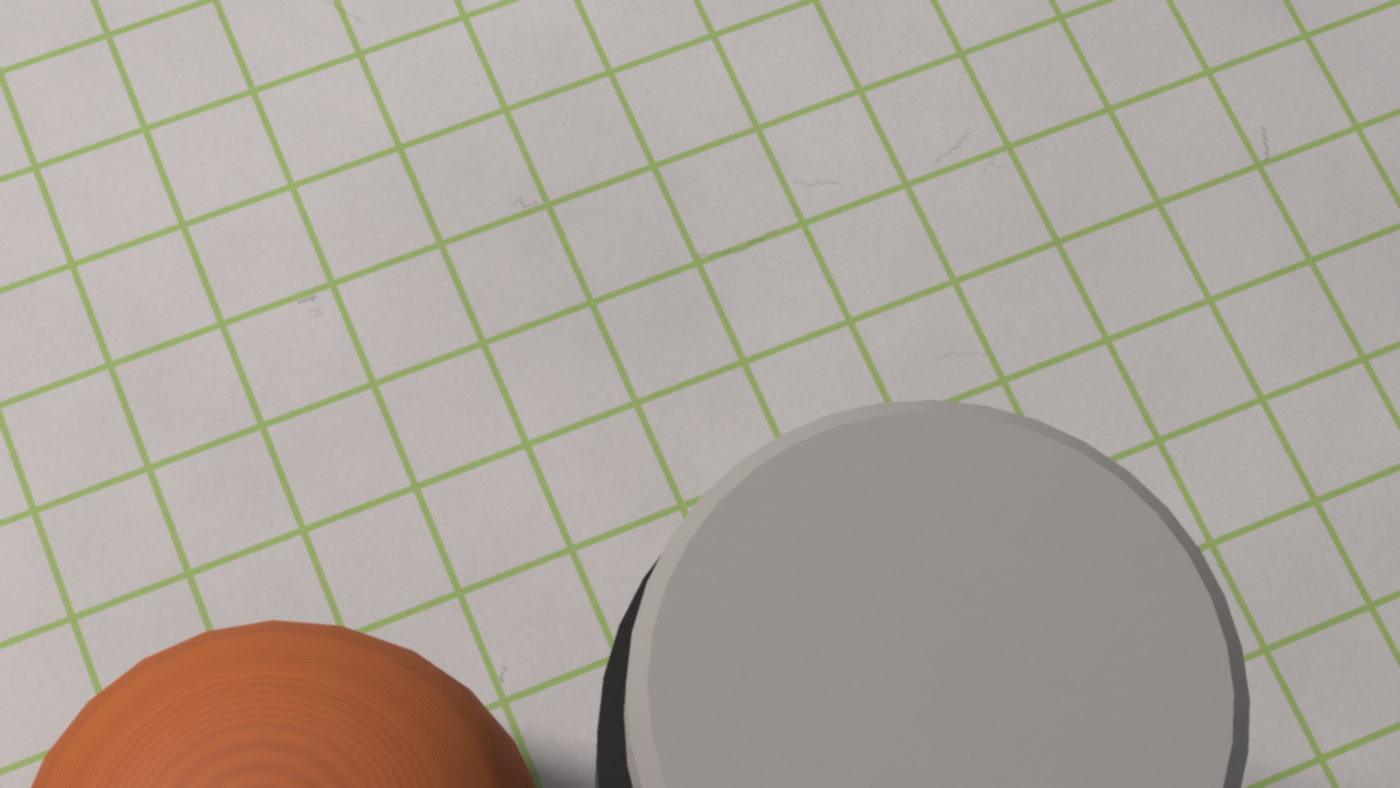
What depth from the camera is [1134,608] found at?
269mm

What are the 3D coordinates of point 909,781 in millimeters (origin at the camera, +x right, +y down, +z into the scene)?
(20, 37, 261)

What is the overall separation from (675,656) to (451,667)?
13.3 cm

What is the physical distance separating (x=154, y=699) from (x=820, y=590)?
10.2 cm

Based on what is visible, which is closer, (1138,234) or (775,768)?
(775,768)

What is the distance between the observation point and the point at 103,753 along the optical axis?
329 millimetres

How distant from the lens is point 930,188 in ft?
1.387

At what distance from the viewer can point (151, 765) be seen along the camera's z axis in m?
0.325

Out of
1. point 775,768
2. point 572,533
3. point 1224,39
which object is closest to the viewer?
point 775,768

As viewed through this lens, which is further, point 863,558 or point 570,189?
point 570,189

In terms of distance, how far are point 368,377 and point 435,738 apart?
0.291 ft

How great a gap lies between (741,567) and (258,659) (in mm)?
89

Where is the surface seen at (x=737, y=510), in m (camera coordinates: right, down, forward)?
(0.004, 0.011, 0.270)

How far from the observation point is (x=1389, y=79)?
0.433 m

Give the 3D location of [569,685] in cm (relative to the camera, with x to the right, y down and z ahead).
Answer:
(-1.8, 4.1, 39.2)

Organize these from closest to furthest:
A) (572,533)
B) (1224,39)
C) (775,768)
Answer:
(775,768) < (572,533) < (1224,39)

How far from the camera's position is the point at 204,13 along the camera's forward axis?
0.428 meters

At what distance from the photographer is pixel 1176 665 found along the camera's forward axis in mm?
267

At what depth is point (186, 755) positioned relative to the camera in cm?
32.4

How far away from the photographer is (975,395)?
0.411m

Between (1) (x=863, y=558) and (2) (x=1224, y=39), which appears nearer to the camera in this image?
(1) (x=863, y=558)

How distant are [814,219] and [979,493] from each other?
0.501 feet

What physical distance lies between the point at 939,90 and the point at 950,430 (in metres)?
0.163
